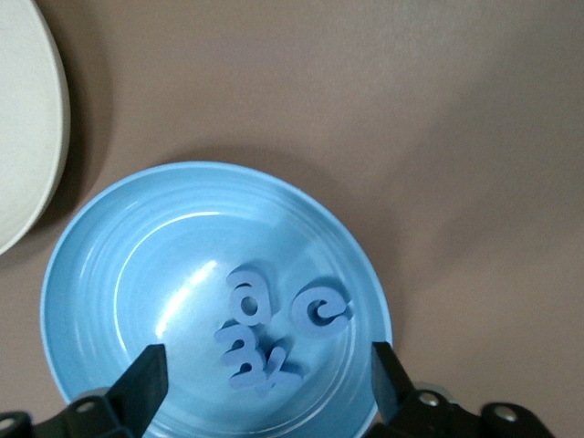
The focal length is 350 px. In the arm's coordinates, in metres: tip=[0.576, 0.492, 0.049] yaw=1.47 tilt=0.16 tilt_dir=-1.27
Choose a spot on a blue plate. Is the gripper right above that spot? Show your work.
Blue plate: pixel (212, 260)
Where the gripper would land: (286, 307)
Gap right in the picture ≈ -0.044 m
Gap up in the picture ≈ 0.028 m
Picture right, in the arm's axes = (cos(yaw), sin(yaw)) = (cos(1.47), sin(1.47)) = (0.101, 0.995)
Picture up, in the arm's axes = (-sin(yaw), cos(yaw)) = (-0.995, 0.101)
Move = gap right × picture right + gap up × picture up = -0.044 × (0.101, 0.995) + 0.028 × (-0.995, 0.101) = (-0.032, -0.041) m
Goal = tip + move = (0.576, 0.492) + (-0.032, -0.041) = (0.544, 0.451) m
Distance to move = √((-0.032)² + (-0.041)²) = 0.052 m
Lined up (within 0.02 m)? 0.052 ≥ 0.02, so no
